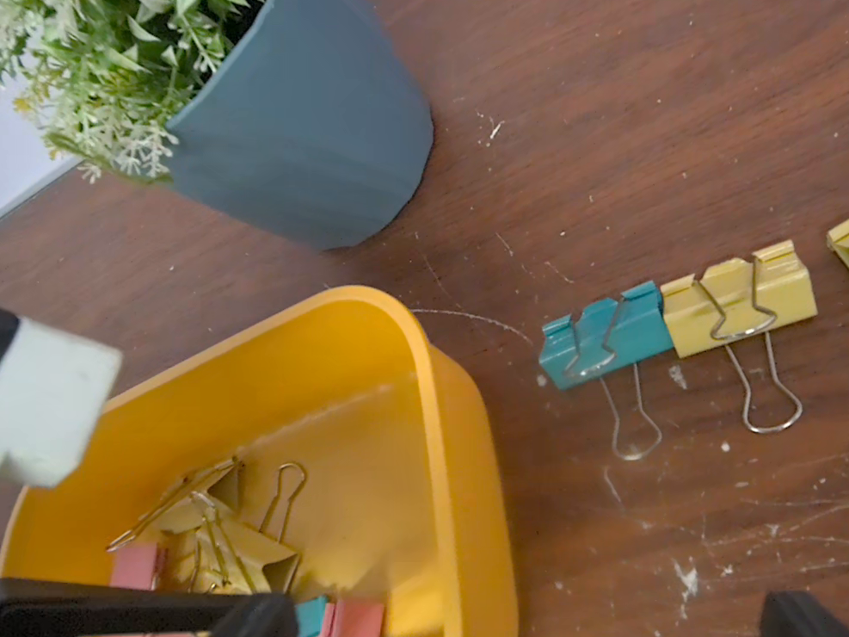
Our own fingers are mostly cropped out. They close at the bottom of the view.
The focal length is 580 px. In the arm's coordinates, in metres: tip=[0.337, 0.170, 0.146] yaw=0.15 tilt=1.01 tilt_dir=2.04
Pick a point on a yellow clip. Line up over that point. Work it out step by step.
Yellow clip: at (740, 300)
Spot straight below the gripper: (679, 623)
Offset right in the image ≈ 0.039 m
Offset up in the image ≈ 0.096 m
Image right, in the arm's axes = (cos(yaw), sin(yaw)) = (cos(0.15), sin(0.15)) = (0.989, 0.149)
Image up, in the arm's axes = (-sin(yaw), cos(yaw)) = (-0.149, 0.989)
Move = offset right × image right + offset up × image up = 0.039 × (0.989, 0.149) + 0.096 × (-0.149, 0.989) = (0.024, 0.101) m
Goal = tip + move = (0.337, 0.170) + (0.024, 0.101) = (0.361, 0.271) m
Length of the move = √(0.024² + 0.101²) = 0.104 m
Already lined up (within 0.02 m)? 0.104 ≥ 0.02, so no
